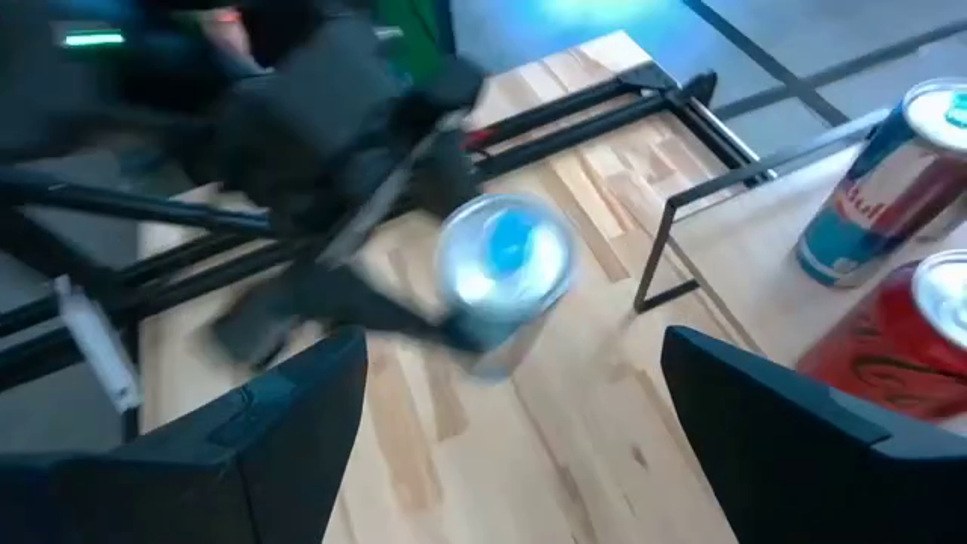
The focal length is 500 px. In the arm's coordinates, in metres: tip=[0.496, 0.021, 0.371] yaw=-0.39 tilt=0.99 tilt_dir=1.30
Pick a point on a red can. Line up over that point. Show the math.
Red can: at (892, 354)
Spot straight below the gripper: below the picture
Error right in the picture ≈ 0.154 m
Error up in the picture ≈ 0.050 m
Picture right, in the arm's axes = (cos(yaw), sin(yaw)) = (cos(-0.39), sin(-0.39)) = (0.925, -0.380)
Picture up, in the arm's axes = (-sin(yaw), cos(yaw)) = (0.380, 0.925)
Move = error right · picture right + error up · picture up = 0.154 · (0.925, -0.380) + 0.050 · (0.380, 0.925) = (0.161, -0.012) m
Goal = tip + move = (0.496, 0.021) + (0.161, -0.012) = (0.657, 0.009) m
Length of the move = √(0.161² + (-0.012)²) = 0.161 m
Lined up to begin with (within 0.02 m)? 0.161 ≥ 0.02, so no
